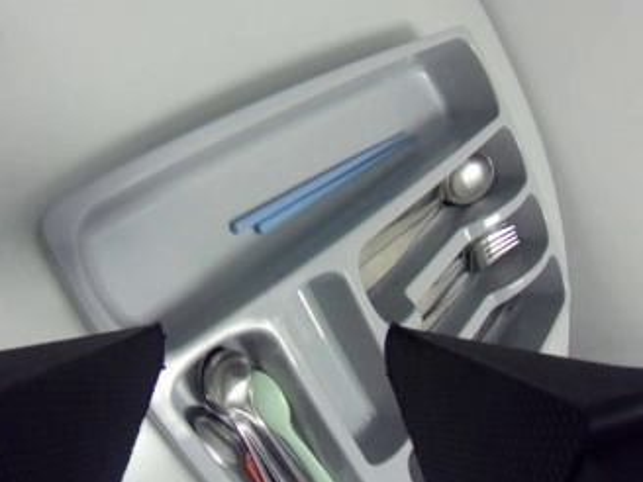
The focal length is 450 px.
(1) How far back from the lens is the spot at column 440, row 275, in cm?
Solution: Approximately 31.9 cm.
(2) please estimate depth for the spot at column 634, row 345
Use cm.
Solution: Roughly 58.1 cm from the viewpoint.
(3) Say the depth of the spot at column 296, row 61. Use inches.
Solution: About 11.6 in.
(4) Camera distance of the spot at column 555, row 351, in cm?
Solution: Estimated at 49.8 cm.
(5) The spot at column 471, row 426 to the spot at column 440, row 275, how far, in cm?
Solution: 25.3 cm
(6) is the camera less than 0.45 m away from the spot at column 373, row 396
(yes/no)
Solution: yes
